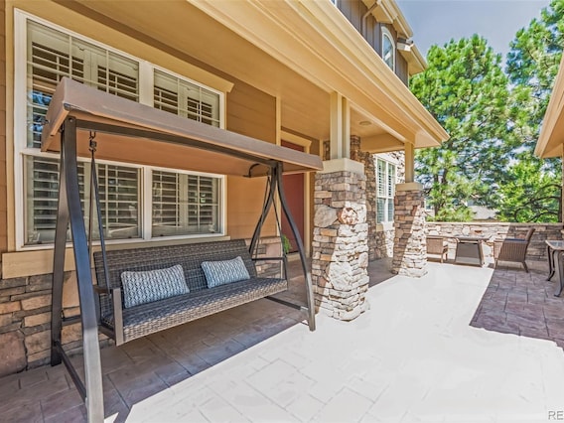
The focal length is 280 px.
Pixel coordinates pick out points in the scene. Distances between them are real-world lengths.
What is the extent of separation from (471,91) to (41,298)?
15478mm

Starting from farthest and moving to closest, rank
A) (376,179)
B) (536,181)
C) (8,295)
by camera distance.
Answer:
(536,181) → (376,179) → (8,295)

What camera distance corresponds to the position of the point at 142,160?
10.1 ft

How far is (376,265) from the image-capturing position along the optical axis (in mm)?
6882

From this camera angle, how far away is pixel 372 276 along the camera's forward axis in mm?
5728

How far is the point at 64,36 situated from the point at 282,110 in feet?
10.4

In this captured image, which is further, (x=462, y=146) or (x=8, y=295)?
(x=462, y=146)

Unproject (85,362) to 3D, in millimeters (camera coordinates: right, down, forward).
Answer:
(-1183, 917, 1727)

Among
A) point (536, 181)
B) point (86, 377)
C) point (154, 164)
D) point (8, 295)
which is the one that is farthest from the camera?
point (536, 181)

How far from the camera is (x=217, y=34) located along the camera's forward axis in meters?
3.00

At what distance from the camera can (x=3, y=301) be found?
243 cm

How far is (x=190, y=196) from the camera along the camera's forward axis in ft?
12.4

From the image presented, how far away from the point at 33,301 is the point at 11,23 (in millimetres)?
2396

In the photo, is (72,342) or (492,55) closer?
(72,342)

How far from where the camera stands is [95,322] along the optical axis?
1.77m

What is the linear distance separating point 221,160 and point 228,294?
1514mm

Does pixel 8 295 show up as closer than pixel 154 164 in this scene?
Yes

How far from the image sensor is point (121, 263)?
113 inches

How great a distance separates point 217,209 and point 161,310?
6.16ft

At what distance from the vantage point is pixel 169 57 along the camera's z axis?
11.0 feet

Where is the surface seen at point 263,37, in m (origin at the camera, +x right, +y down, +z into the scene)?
(-0.17, -1.65, 2.63)

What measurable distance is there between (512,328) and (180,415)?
3672mm

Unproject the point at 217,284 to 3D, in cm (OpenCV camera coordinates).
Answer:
(-75, 86, 328)
